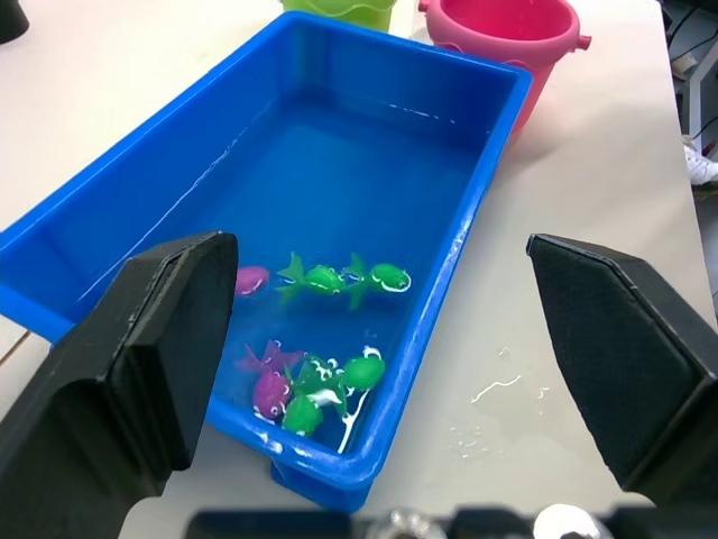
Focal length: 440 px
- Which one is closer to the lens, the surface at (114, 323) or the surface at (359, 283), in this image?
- The surface at (114, 323)
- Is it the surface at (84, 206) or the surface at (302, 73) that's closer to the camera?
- The surface at (84, 206)
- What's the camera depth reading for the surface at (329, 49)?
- 35 centimeters
